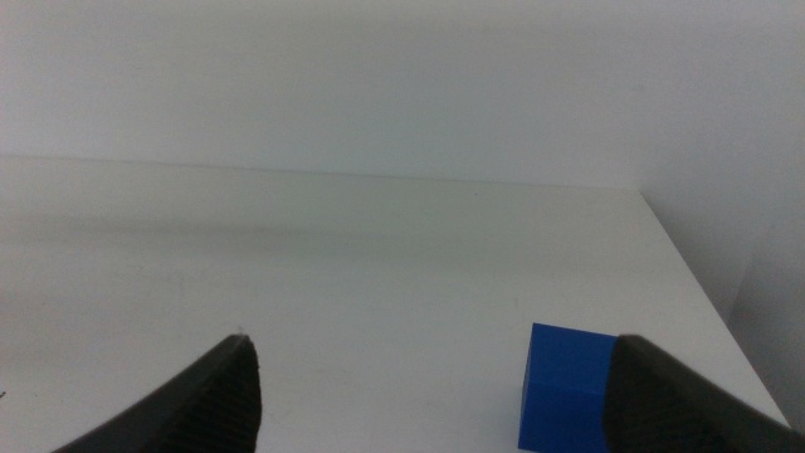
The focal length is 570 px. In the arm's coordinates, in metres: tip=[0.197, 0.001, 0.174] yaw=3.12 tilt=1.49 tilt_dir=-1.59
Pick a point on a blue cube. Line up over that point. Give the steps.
Blue cube: pixel (567, 385)
Spot straight below the gripper: below the picture
Offset right in the picture ≈ 0.076 m
Offset up in the picture ≈ 0.128 m
Picture right, in the arm's axes = (cos(yaw), sin(yaw)) = (cos(3.12), sin(3.12)) = (-1.000, 0.022)
Picture up, in the arm's axes = (-sin(yaw), cos(yaw)) = (-0.022, -1.000)
Move = offset right · picture right + offset up · picture up = 0.076 · (-1.000, 0.022) + 0.128 · (-0.022, -1.000) = (-0.079, -0.126) m
Target = tip + move = (0.197, 0.001) + (-0.079, -0.126) = (0.118, -0.125) m
Distance to move = √((-0.079)² + (-0.126)²) = 0.149 m
Lined up before moving (within 0.02 m)? 0.149 ≥ 0.02, so no
